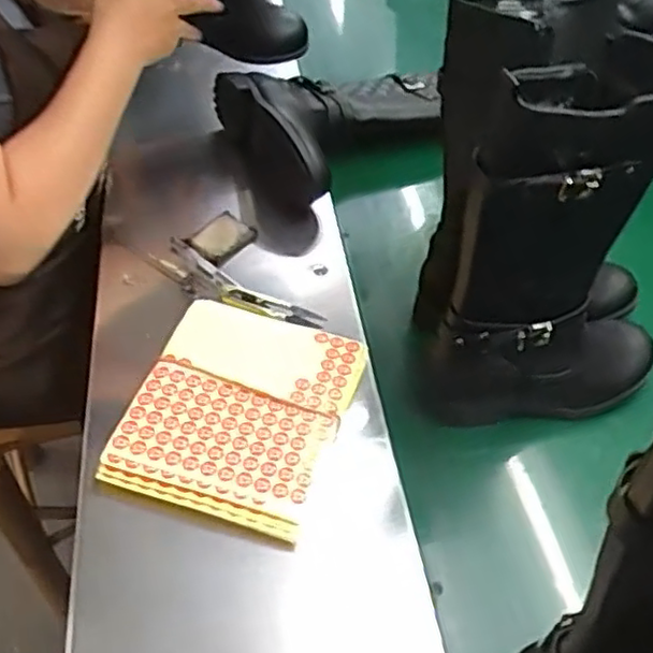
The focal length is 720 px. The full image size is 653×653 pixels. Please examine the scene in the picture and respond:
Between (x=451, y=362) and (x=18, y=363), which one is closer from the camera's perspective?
(x=451, y=362)

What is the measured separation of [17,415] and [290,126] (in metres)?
0.45

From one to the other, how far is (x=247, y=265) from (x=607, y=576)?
0.57m

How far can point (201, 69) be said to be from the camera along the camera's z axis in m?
1.13

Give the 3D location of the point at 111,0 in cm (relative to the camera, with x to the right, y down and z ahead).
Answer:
(-20.7, -31.4, 69.7)

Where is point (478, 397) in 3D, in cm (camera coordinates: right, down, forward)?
(13.3, 6.2, 62.4)

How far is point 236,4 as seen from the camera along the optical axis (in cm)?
79.3

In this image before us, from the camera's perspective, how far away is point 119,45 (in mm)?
677

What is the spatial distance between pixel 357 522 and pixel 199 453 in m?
0.26

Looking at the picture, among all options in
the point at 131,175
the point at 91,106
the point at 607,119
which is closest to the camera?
the point at 607,119

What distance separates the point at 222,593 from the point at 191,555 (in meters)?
0.04

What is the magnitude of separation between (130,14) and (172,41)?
2.00 inches

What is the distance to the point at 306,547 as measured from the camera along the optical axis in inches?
20.17

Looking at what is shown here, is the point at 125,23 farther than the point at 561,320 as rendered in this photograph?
Yes

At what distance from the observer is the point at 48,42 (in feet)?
2.14

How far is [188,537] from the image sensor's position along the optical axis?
0.53m

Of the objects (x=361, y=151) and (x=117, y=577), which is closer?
(x=117, y=577)

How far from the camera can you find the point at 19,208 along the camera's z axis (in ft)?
1.97

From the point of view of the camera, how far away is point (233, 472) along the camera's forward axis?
53.3cm

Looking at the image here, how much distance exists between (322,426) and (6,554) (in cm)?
108.2

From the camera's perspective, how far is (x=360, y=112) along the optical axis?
85.4cm

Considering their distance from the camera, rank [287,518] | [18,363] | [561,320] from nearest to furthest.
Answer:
1. [287,518]
2. [561,320]
3. [18,363]

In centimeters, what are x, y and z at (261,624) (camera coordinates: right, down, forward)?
(-4.4, 20.2, 48.4)
